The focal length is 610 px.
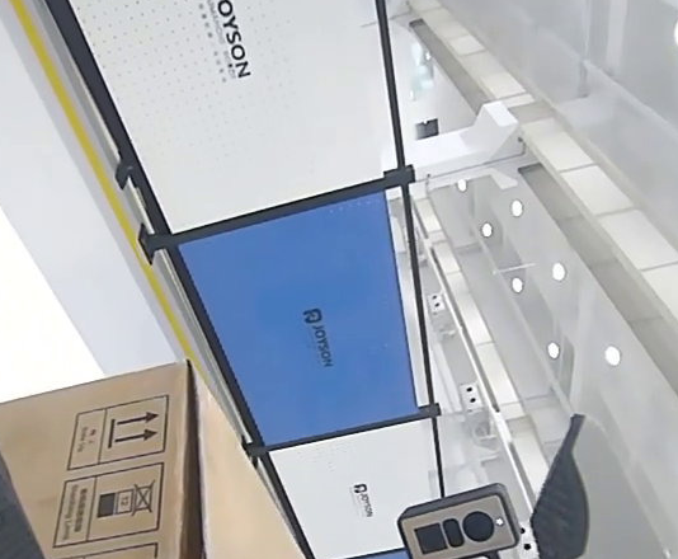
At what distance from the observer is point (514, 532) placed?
1.145ft

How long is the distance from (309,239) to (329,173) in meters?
0.315

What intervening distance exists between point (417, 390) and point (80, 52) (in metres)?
2.305

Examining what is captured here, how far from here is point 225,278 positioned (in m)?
2.842

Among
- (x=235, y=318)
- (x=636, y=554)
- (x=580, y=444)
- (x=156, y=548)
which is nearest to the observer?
(x=636, y=554)

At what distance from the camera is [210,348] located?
3.069 m

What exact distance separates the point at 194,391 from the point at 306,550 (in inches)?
173.83

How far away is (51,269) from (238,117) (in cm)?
99.4

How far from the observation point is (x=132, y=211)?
262.9 cm

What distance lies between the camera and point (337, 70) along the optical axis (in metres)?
2.389

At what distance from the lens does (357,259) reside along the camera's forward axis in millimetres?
2864

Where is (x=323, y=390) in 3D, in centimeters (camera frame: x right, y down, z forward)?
(-7.8, 61.0, 333.5)

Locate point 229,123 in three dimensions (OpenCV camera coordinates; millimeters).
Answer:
(-426, -598, 2453)

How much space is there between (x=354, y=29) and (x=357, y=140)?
39.7 cm

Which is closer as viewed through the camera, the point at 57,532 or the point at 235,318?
the point at 57,532

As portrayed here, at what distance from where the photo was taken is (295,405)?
3383 mm

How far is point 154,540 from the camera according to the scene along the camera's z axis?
22.2cm

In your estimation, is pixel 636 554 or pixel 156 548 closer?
pixel 636 554

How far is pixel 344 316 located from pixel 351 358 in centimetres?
28.5

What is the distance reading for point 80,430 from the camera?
270 mm

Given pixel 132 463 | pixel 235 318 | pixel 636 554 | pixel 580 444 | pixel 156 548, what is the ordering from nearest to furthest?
1. pixel 636 554
2. pixel 580 444
3. pixel 156 548
4. pixel 132 463
5. pixel 235 318

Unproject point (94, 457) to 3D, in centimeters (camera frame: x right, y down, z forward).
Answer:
(-11.0, 7.9, 25.6)

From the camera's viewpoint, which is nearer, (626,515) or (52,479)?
(626,515)
